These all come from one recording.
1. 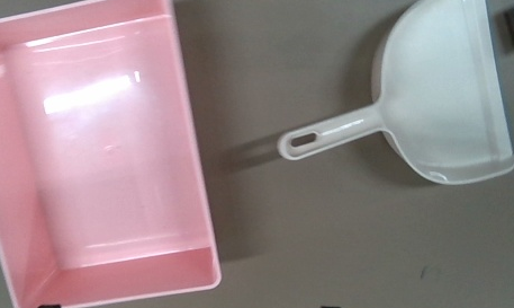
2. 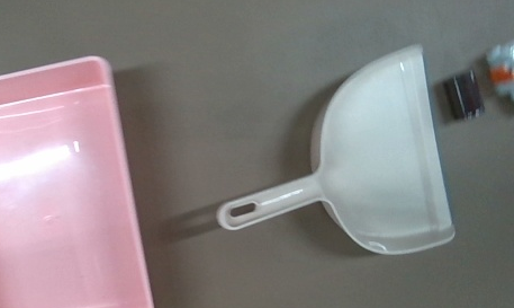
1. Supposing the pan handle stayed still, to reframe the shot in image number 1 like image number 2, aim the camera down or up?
up
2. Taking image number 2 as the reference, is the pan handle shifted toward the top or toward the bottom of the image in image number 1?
toward the top
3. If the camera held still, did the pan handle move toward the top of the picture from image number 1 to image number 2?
no
